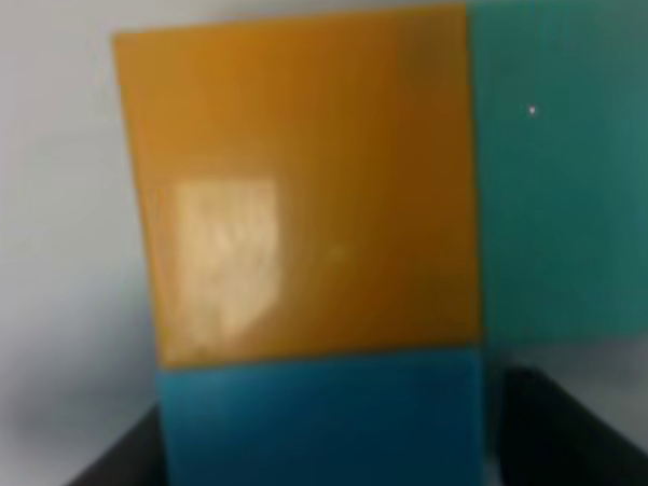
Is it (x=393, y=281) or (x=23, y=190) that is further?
(x=23, y=190)

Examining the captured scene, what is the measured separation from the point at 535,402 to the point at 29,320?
92mm

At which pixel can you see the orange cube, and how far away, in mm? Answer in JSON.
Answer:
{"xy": [306, 175], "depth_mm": 86}

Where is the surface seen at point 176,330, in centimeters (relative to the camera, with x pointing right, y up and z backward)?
(-2.0, -1.2, -8.9)

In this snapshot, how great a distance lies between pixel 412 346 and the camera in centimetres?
9.0

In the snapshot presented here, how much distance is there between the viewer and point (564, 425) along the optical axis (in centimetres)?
10.7

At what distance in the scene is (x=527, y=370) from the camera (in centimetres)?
12.2

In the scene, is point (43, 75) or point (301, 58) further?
point (43, 75)

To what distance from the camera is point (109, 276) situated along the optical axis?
123 millimetres

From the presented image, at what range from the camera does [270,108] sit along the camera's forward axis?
84 millimetres

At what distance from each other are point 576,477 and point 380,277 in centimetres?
4.8

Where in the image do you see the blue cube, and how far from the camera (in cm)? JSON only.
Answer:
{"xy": [322, 424], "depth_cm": 9.3}

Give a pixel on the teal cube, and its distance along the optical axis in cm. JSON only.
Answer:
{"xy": [570, 165], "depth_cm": 9.1}

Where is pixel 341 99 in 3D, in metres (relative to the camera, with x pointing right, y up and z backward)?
(0.002, 0.018, -0.084)

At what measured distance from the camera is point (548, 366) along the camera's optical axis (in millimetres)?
123

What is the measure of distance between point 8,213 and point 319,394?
69 mm

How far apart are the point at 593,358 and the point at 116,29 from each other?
0.10 m

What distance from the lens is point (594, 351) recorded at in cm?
12.2

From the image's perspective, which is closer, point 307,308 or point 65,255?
point 307,308

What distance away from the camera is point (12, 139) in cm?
11.9
